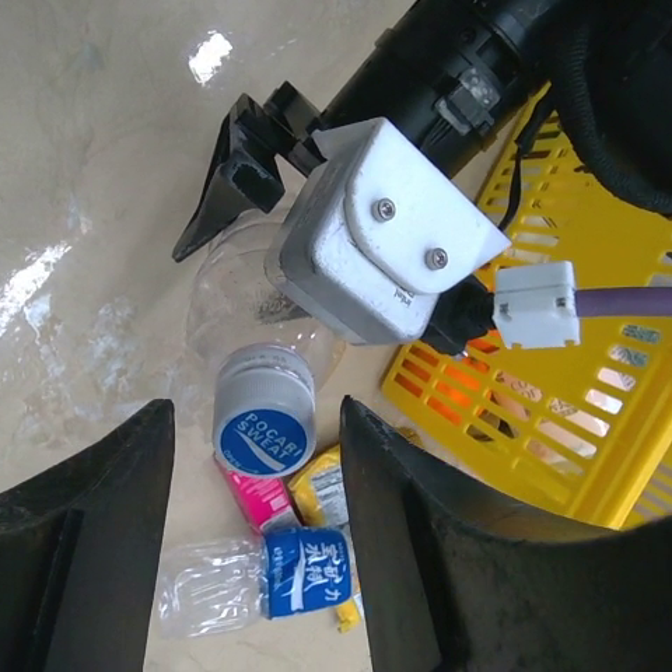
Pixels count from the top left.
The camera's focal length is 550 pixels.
From the gripper's fingertips, which is farther away: the pink packet or the yellow basket at 583,430? Answer in JSON. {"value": "pink packet"}
Does the dark blue label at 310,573 fall outside a 58 centimetres radius around the gripper's fingertips? Answer in JSON. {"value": false}
